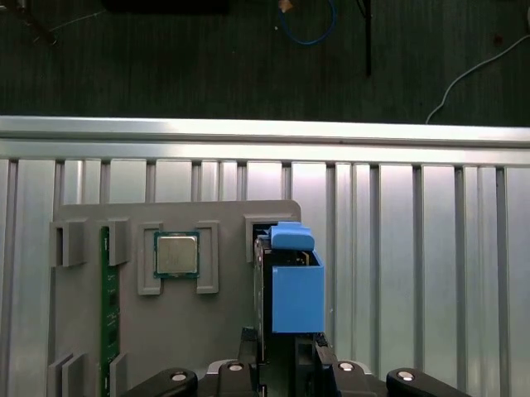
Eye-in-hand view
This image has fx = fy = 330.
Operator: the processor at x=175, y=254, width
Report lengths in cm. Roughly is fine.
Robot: ~4 cm
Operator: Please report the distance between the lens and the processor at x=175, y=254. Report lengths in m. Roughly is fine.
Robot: ~0.26 m
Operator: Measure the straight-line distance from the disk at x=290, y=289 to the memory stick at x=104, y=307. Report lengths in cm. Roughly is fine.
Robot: ~19 cm
